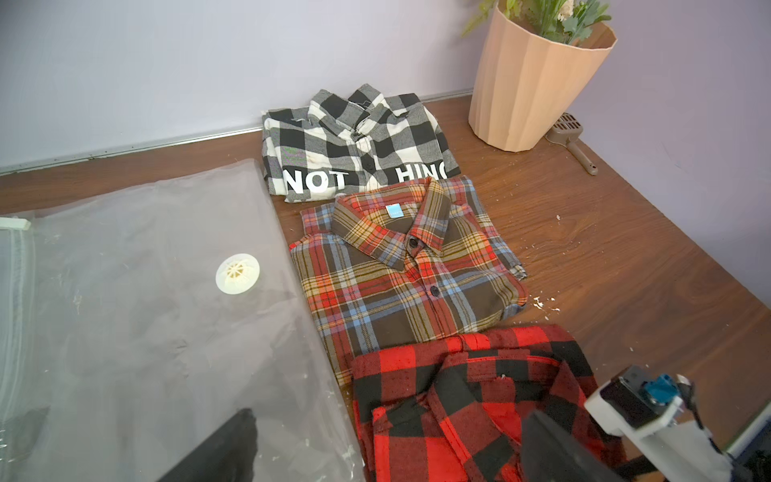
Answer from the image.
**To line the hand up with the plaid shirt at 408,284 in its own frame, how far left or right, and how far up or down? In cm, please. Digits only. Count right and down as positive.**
2.9, 9.4

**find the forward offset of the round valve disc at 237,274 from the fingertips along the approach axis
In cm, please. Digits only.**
24.0

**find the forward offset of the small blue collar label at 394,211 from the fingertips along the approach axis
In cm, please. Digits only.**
30.4

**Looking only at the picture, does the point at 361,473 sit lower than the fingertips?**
yes

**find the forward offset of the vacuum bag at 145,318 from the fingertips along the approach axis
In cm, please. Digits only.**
18.5

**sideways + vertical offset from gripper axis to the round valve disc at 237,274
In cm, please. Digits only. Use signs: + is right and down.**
-19.0, 8.8

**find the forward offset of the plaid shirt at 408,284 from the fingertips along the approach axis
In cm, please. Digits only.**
22.6

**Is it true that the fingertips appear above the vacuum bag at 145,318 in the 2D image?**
no

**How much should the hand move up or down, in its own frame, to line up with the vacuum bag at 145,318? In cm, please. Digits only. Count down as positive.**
11.0

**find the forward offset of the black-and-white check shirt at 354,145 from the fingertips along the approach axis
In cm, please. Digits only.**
41.4

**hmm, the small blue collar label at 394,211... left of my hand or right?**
right

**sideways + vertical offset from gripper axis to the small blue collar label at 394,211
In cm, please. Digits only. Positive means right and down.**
1.3, 3.1

